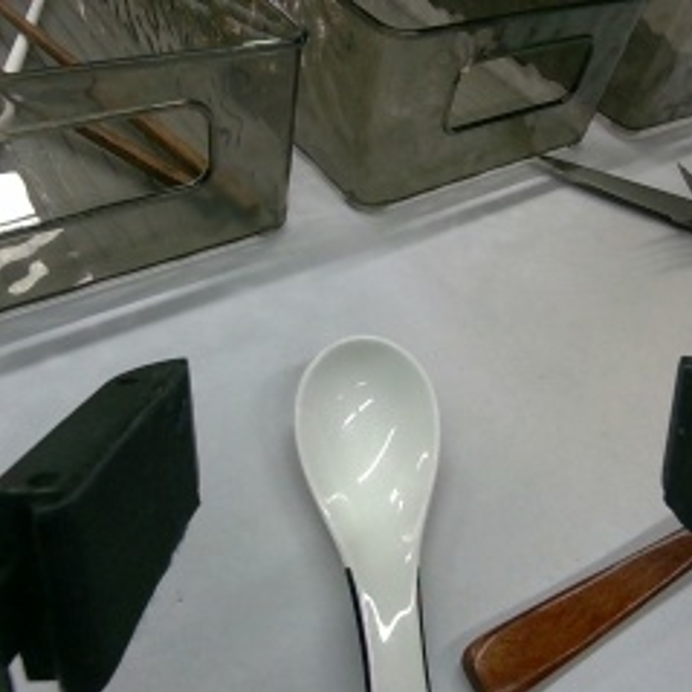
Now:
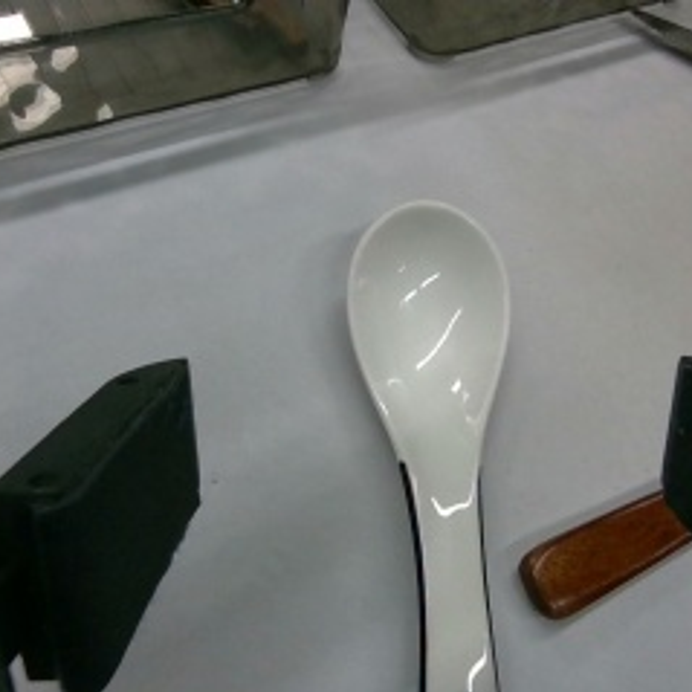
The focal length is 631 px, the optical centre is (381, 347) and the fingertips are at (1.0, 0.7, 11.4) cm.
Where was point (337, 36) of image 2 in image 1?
[283, 197]
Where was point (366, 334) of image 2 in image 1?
[312, 454]
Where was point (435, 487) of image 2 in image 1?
[379, 589]
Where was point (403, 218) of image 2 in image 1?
[340, 351]
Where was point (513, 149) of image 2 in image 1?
[442, 281]
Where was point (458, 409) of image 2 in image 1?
[397, 517]
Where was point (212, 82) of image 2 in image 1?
[177, 244]
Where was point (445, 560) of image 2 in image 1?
[389, 657]
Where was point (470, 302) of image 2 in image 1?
[403, 420]
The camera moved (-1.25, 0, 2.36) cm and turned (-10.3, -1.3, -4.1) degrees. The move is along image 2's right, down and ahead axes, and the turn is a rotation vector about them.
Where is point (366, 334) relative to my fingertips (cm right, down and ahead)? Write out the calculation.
Match in image 1: (312, 454)
Lens distortion: small
With the camera's turn undone = (312, 454) rotated by (10.3, 1.3, 4.1) degrees = (324, 335)
Parallax in x = 324 - 366 = -42 px
Pixels from centre = 324 - 381 = -57 px
Depth = (focal length * move right - pixels from centre * move ahead) / parallax = (631 * (-1.25) - (-57) * 2.36) / (-42) = (-788.75 - (-134.52)) / (-42) = -654.23 / (-42) = 15.6 cm
Right of the camera = (x - centre x) * depth / focal length = (366 - 381) * 15.6 / 631 = -0.4 cm
Down from the camera = (y - centre y) * depth / focal length = (334 - 347) * 15.6 / 631 = -0.3 cm
From the fingertips = (right, down, depth) - fingertips = (-0.4, -0.3, 15.6) - (1.0, 0.7, 11.4) = (-1.4, -1.0, 4.2) cm
Would closing now pinch that exact spot? no
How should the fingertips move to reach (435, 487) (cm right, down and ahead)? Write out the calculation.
Match in image 1: (379, 589)
Lens distortion: small
With the camera's turn undone = (379, 589) rotated by (10.3, 1.3, 4.1) degrees = (381, 466)
Parallax in x = 381 - 435 = -54 px
Pixels from centre = 381 - 381 = 0 px
Depth = (focal length * move right - pixels from centre * move ahead) / parallax = (631 * (-1.25) - 0 * 2.36) / (-54) = (-788.75 - 0) / (-54) = -788.75 / (-54) = 14.6 cm
Right of the camera = (x - centre x) * depth / focal length = (435 - 381) * 14.6 / 631 = 1.2 cm
Down from the camera = (y - centre y) * depth / focal length = (487 - 347) * 14.6 / 631 = 3.2 cm
From the fingertips = (right, down, depth) - fingertips = (1.2, 3.2, 14.6) - (1.0, 0.7, 11.4) = (0.2, 2.5, 3.2) cm
Would closing now pinch that exact spot? no
